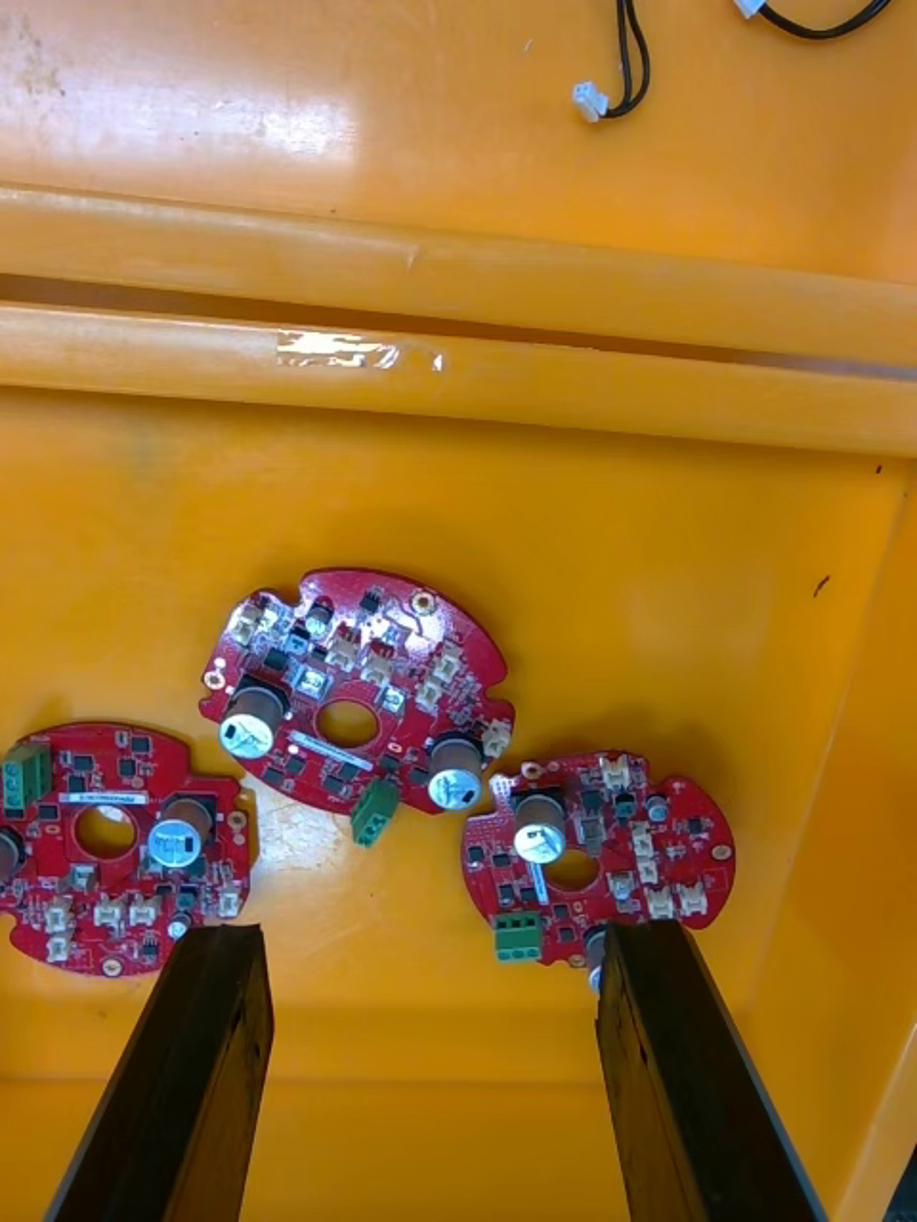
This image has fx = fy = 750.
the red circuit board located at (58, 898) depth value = 24.6 cm
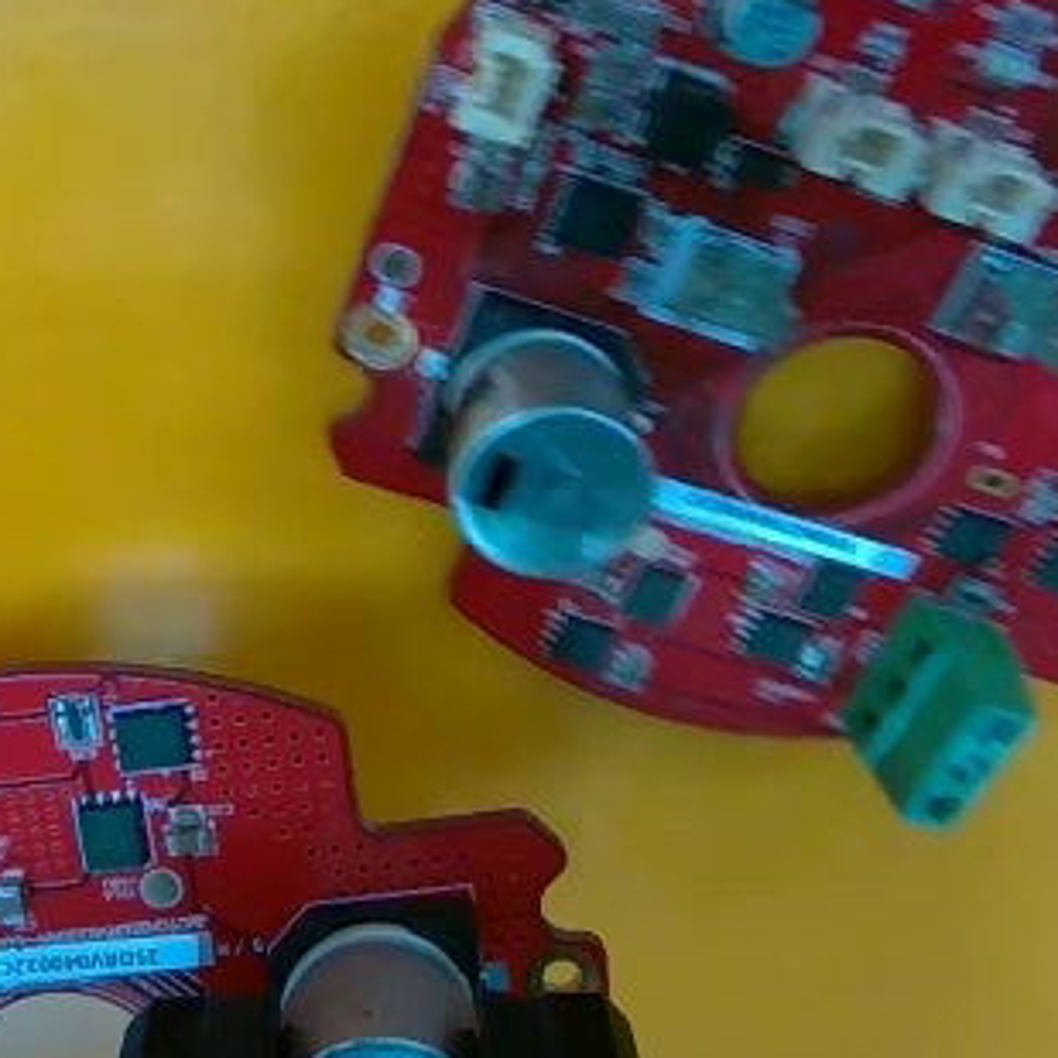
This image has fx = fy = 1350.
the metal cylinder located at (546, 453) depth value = 10.5 cm
